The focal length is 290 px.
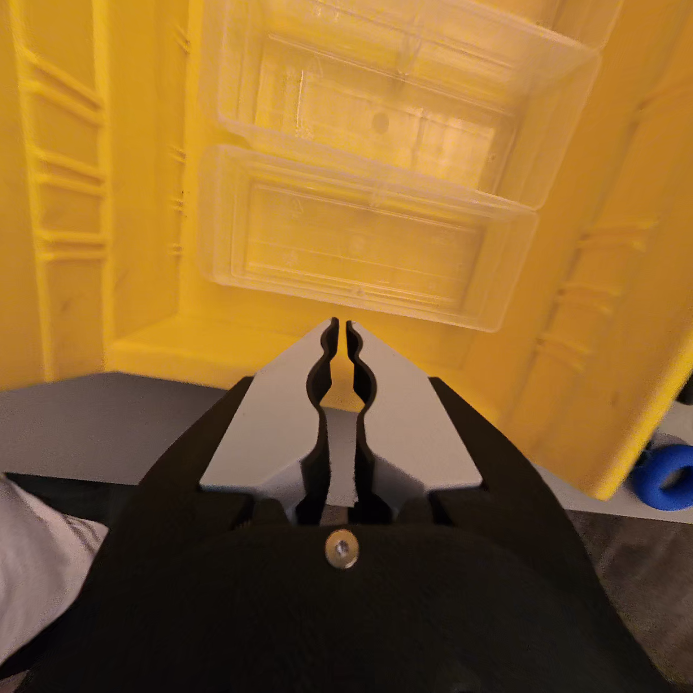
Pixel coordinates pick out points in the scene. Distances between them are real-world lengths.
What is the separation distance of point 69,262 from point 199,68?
0.369 feet

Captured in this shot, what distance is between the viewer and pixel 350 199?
0.159 meters

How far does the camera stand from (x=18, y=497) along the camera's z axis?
0.349 m

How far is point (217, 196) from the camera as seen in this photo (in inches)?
6.15

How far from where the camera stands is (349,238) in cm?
16.5

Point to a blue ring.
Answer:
(663, 476)

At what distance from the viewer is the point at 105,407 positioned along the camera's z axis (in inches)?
7.86

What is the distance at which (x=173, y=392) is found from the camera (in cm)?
19.8

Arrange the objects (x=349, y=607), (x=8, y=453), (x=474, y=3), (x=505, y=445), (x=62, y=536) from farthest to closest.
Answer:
(x=62, y=536) → (x=8, y=453) → (x=474, y=3) → (x=505, y=445) → (x=349, y=607)

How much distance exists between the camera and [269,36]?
13.5 cm

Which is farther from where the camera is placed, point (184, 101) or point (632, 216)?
point (184, 101)

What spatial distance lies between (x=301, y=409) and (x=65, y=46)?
12.9 cm

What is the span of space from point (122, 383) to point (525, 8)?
30.3 centimetres

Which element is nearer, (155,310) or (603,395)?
(603,395)

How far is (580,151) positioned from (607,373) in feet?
0.320

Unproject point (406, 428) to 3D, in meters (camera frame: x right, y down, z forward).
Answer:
(0.016, 0.022, 0.077)

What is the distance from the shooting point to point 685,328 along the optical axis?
8.4cm

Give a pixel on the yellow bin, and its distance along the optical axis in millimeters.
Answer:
(142,225), 132 millimeters

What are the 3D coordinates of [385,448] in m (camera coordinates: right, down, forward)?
(0.010, 0.025, 0.072)
